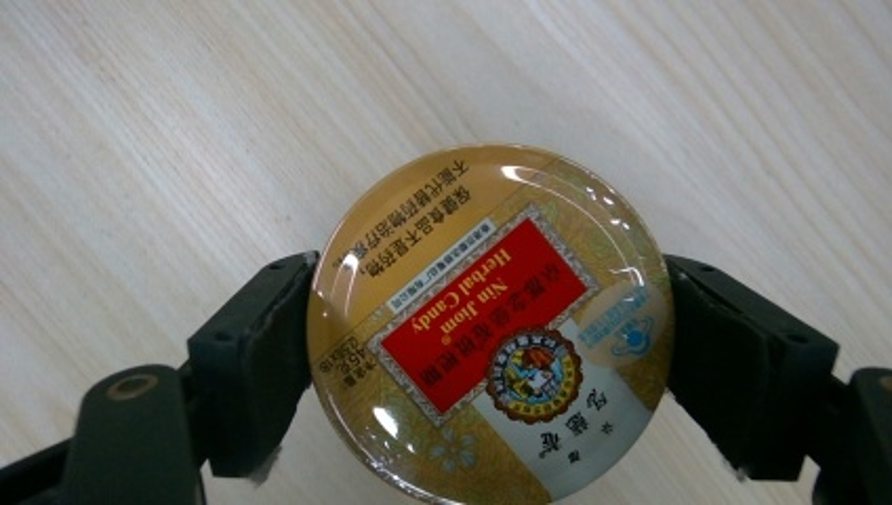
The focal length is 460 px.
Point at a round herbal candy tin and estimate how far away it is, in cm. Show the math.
Location: (491, 314)
Edge pixels: (308, 324), (670, 324)
Span in pixels = 670 − 308 = 362 px
Actual span ≈ 6.2 cm
Depth = focal length × actual span ÷ span in pixels = 460 × 6.2 ÷ 362 = 7.9 cm
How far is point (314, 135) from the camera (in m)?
0.148
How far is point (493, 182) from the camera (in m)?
0.077
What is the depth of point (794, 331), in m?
0.063
